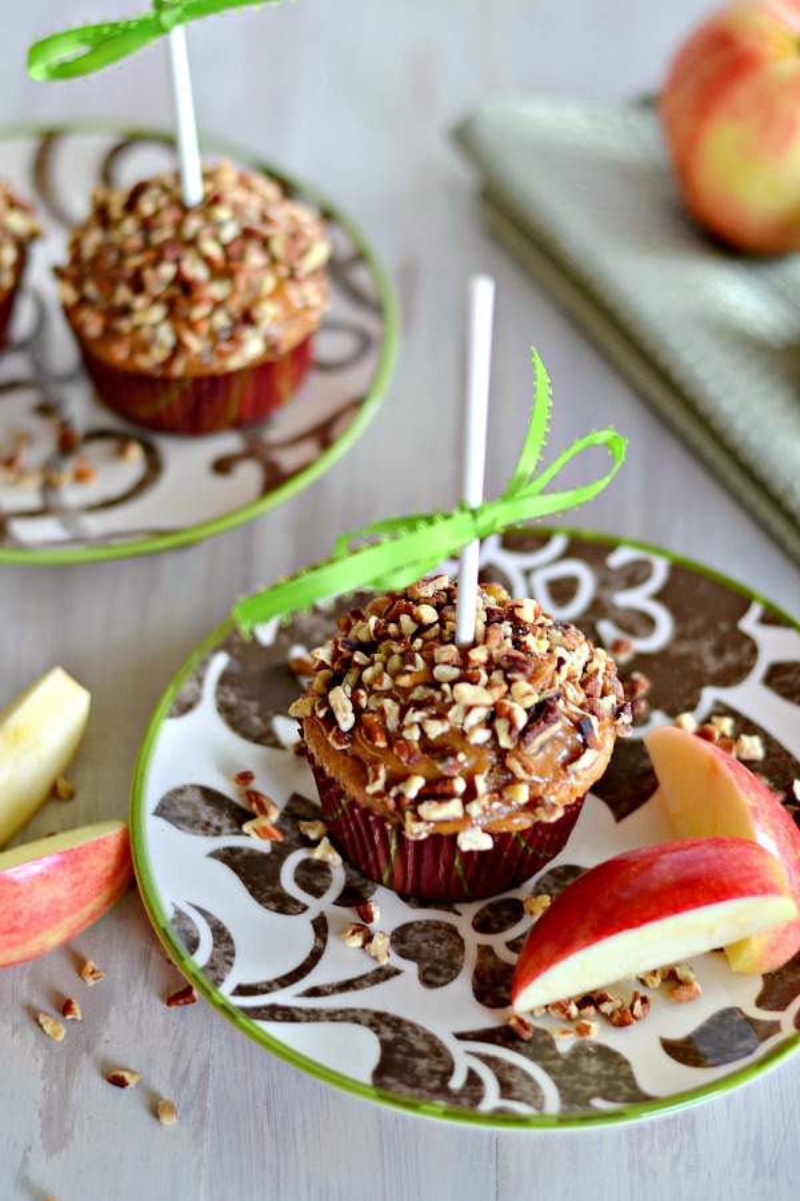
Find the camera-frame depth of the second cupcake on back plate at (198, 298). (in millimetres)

Its depth is about 575 mm.

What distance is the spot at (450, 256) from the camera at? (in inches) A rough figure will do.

The spot at (450, 256) sits about 28 in away.

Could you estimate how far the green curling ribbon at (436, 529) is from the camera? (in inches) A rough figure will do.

About 18 in.

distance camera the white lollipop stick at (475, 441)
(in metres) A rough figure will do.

It's about 0.44 m away.

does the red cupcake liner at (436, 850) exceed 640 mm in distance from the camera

No.

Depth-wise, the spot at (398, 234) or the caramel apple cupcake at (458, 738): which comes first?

Pretty sure it's the caramel apple cupcake at (458, 738).

